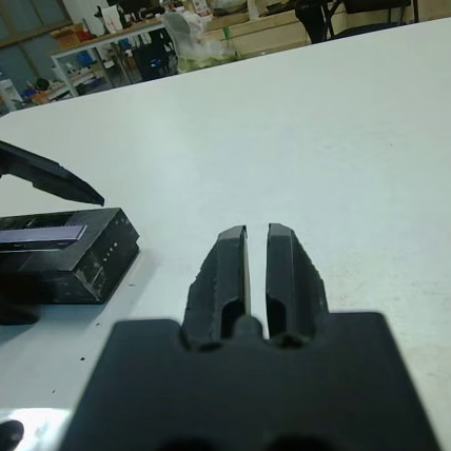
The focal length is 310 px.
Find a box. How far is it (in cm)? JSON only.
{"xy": [66, 266], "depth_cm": 16.7}
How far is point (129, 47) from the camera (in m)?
3.646
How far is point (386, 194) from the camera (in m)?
0.199
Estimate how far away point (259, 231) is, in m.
0.200
